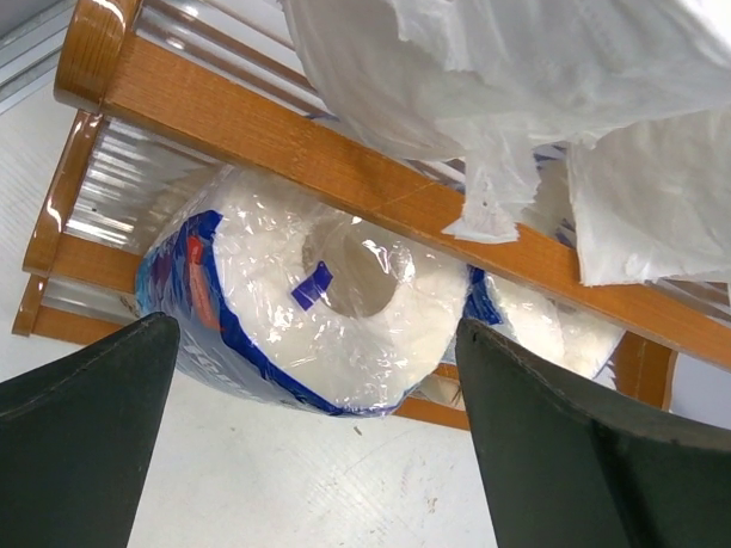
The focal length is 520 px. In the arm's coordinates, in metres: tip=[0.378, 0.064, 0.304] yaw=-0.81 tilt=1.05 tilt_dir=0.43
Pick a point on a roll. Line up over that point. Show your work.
Roll: at (314, 302)
Going straight down, the gripper lands at: (285, 324)
Offset right in the image ≈ 0.010 m
Offset up in the image ≈ 0.008 m
Image right, in the arm's axes = (cos(yaw), sin(yaw)) = (cos(-0.81), sin(-0.81)) = (0.689, -0.724)
Image up, in the arm's axes = (-sin(yaw), cos(yaw)) = (0.724, 0.689)
Move = offset right × image right + offset up × image up = 0.010 × (0.689, -0.724) + 0.008 × (0.724, 0.689) = (0.013, -0.002) m
Goal = tip + move = (0.378, 0.064) + (0.013, -0.002) = (0.391, 0.062) m
Length of the move = √(0.013² + (-0.002)²) = 0.013 m
Lined up before moving (within 0.02 m)? 0.013 < 0.02, so yes
